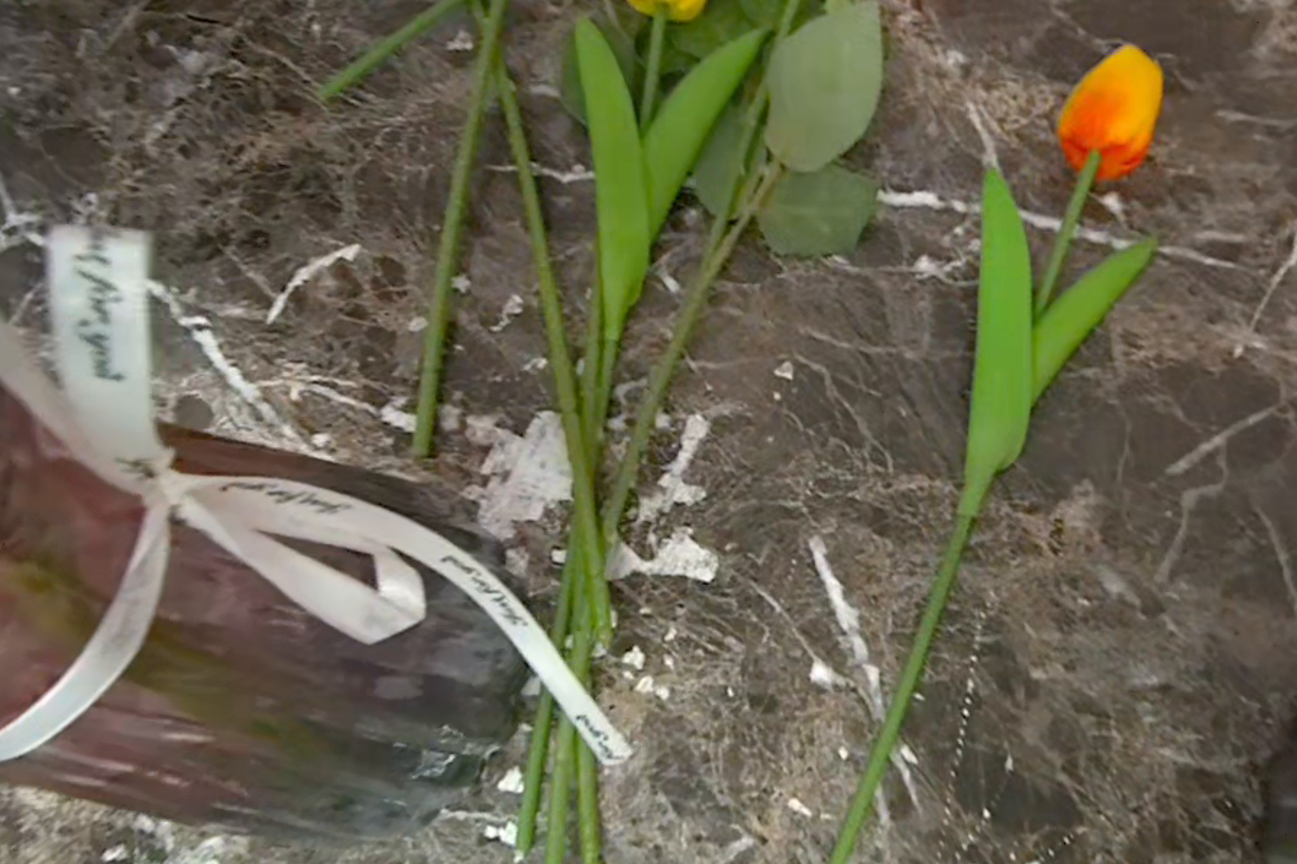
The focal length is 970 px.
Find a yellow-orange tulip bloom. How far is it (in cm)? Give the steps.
Location: (1110, 110)
Edges: (1094, 152), (1142, 51)
Size in pixels = √((1142 - 1094)² + (152 - 51)²) = 112 px
Actual size ≈ 3.8 cm
Distance = focal length · actual size / size in pixels = 970 · 3.8 / 112 = 32.9 cm
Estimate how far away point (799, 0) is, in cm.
37.3
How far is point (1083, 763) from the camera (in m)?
0.303
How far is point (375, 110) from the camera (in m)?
0.389
